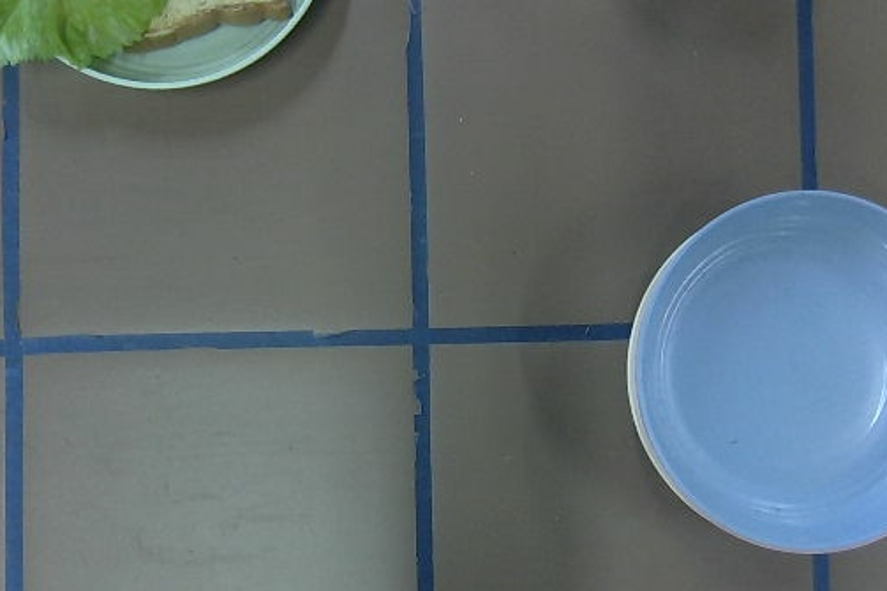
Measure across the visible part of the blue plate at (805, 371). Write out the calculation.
Real size ~ 20.4 cm
Edge pixels: (803, 193), (803, 551)
Size in the image = 551 - 193 = 358 px
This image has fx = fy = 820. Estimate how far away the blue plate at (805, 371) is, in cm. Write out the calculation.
Depth = focal length * real size / size in the image = 820 * 20.4 / 358 = 46.7 cm
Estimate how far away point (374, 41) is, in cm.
50.1
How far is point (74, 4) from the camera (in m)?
0.460
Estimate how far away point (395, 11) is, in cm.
50.2
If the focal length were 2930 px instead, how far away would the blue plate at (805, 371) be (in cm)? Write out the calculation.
Depth = focal length * real size / size in the image = 2930 * 20.4 / 358 = 167.0 cm
